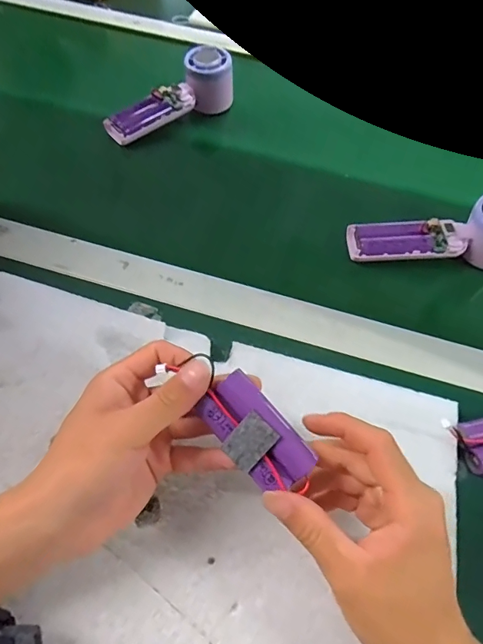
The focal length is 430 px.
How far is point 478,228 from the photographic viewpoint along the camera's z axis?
1.322 feet

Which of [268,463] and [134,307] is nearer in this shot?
[268,463]

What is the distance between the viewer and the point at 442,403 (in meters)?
0.324

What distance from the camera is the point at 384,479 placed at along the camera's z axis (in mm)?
211

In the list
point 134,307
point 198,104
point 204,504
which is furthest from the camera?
point 198,104

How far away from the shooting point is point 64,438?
228 mm

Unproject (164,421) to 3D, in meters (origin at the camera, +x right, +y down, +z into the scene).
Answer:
(-0.041, 0.053, 0.229)

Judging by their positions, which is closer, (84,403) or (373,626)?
(373,626)

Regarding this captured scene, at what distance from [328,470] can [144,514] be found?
0.124 metres

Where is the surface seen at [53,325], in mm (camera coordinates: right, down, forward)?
(-149, 3, 344)

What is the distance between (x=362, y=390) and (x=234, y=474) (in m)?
0.116

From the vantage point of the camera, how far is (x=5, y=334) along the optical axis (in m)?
0.339

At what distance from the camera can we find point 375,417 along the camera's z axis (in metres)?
0.315

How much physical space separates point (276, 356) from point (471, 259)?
0.231m

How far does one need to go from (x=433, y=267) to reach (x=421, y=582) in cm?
32.2

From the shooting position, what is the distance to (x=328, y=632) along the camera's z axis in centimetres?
24.6

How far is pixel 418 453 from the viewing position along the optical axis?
0.302 metres

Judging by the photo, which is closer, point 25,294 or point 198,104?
point 25,294

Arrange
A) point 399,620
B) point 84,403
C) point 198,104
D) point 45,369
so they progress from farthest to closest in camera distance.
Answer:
point 198,104
point 45,369
point 84,403
point 399,620

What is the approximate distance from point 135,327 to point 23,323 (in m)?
0.087

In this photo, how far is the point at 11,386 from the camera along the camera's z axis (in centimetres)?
31.6

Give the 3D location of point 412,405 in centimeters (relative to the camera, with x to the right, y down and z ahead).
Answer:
(12.6, 6.2, 32.1)

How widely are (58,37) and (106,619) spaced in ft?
4.831
